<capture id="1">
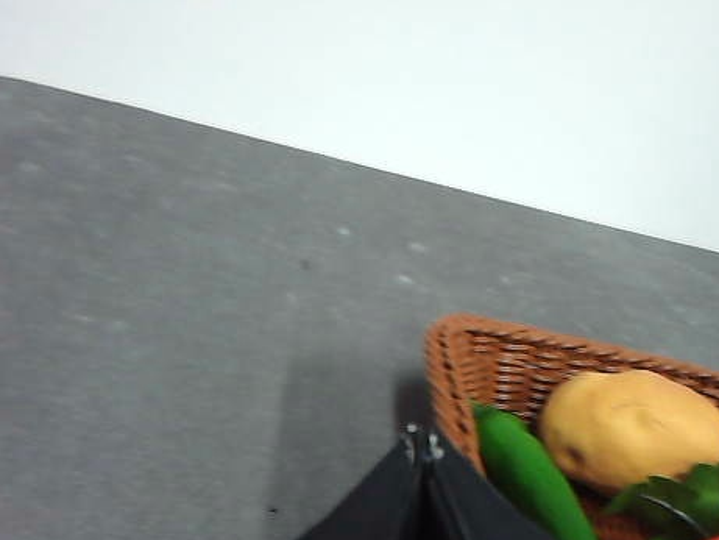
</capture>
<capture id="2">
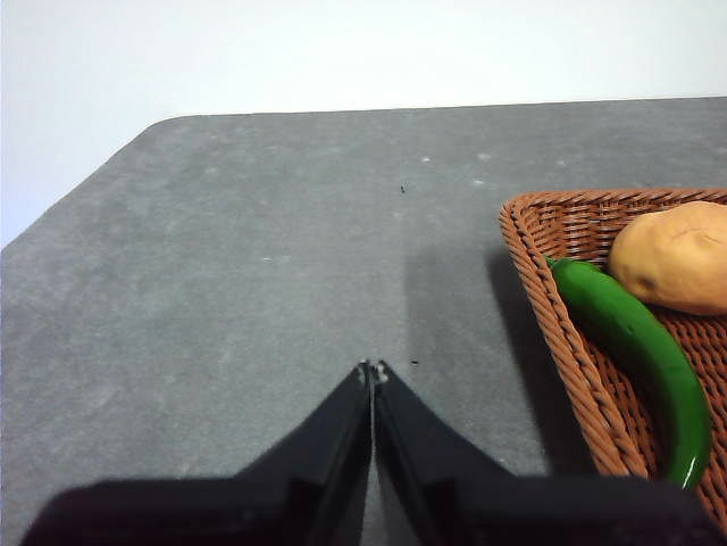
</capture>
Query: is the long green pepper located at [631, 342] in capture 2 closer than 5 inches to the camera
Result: no
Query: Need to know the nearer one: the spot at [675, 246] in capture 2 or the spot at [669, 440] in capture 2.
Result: The nearer one is the spot at [669, 440] in capture 2.
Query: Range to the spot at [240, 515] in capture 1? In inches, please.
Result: 11.6 inches from the camera.
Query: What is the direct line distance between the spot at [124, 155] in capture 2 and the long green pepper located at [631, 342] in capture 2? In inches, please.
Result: Roughly 23.3 inches in a straight line.
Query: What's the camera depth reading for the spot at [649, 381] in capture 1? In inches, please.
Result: Looks like 13.0 inches.
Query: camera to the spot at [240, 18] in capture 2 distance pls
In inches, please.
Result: It's 25.7 inches away.
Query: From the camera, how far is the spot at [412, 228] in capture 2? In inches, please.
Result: Maybe 17.2 inches.
